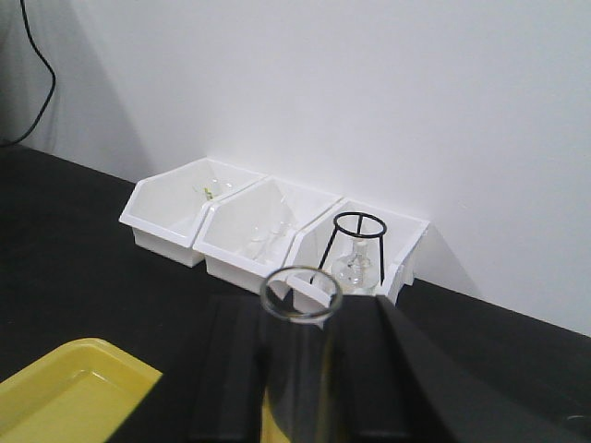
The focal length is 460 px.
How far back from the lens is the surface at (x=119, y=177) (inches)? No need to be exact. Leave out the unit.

44

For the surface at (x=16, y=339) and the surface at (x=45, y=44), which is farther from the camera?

surface at (x=45, y=44)

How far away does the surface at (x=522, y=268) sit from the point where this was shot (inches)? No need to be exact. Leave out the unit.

28

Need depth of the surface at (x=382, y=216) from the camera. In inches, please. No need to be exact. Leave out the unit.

31

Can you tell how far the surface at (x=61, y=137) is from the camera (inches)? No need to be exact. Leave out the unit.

46

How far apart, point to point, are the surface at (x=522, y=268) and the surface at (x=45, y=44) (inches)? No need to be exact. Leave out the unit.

44

